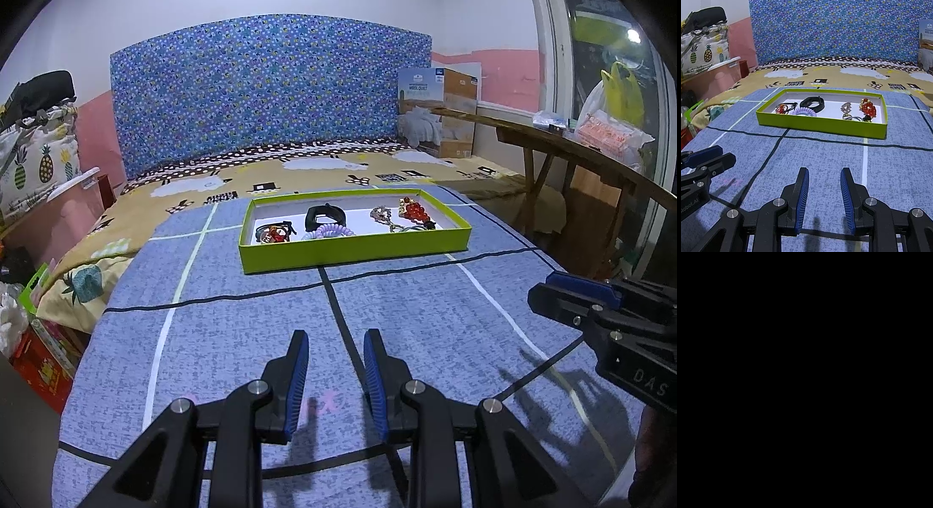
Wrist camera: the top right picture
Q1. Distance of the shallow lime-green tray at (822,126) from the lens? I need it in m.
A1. 0.291 metres

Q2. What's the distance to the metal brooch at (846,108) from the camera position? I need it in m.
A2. 0.361 metres

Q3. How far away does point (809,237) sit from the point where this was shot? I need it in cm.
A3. 13.3 centimetres

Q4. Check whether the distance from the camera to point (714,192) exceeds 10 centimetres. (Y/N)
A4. Y

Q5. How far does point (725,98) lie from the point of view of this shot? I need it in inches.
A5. 29.2 inches

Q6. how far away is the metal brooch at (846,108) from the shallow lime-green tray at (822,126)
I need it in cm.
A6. 10.6 centimetres

